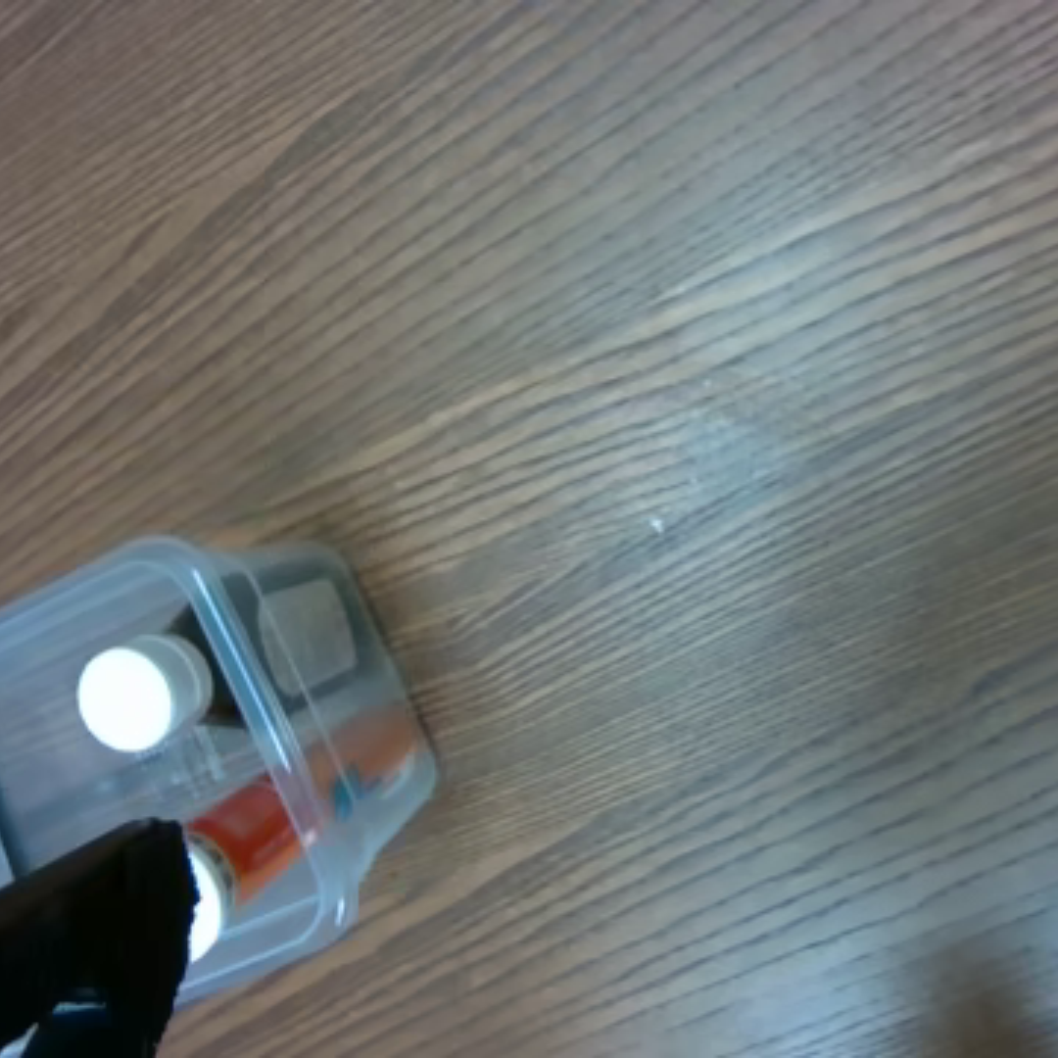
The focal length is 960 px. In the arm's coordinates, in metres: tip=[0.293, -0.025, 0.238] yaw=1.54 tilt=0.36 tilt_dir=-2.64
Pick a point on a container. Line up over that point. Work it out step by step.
Container: at (298, 659)
Spot straight below the gripper: (769, 544)
Gap right in the picture ~ -0.149 m
Gap up in the picture ~ -0.035 m
Picture right, in the arm's axes = (cos(yaw), sin(yaw)) = (cos(1.54), sin(1.54)) = (0.031, 1.000)
Picture up, in the arm's axes = (-sin(yaw), cos(yaw)) = (-1.000, 0.031)
Move = gap right * picture right + gap up * picture up = -0.149 * (0.031, 1.000) + (-0.035) * (-1.000, 0.031) = (0.030, -0.150) m
Goal = tip + move = (0.293, -0.025) + (0.030, -0.150) = (0.323, -0.175) m
Distance to move = sqrt(0.030**2 + (-0.150)**2) = 0.153 m
Lined up before moving (within 0.02 m)? 0.153 >= 0.02, so no
